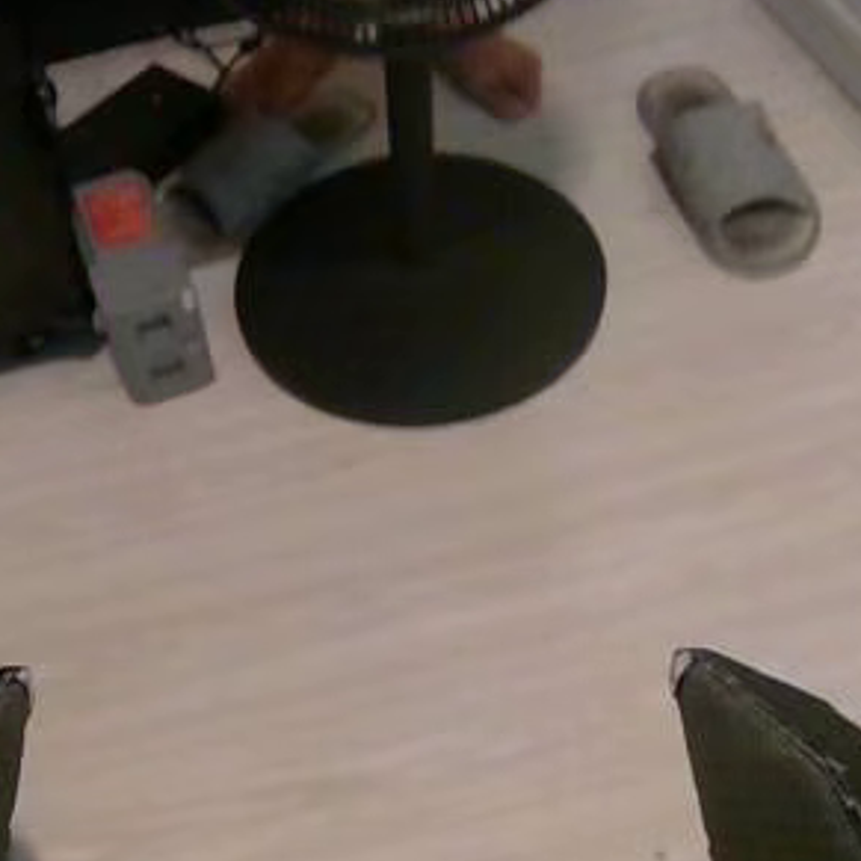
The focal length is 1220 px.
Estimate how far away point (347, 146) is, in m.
1.200
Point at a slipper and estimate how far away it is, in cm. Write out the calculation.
Position in the image: (753, 214)
Endpoints: (678, 199), (777, 141)
Size in pixels = sqrt((777 - 678)**2 + (199 - 141)**2) = 115 px
True size ~ 9.7 cm
Depth = focal length * true size / size in pixels = 1220 * 9.7 / 115 = 102.9 cm
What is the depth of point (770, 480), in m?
0.923
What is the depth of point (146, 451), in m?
1.020
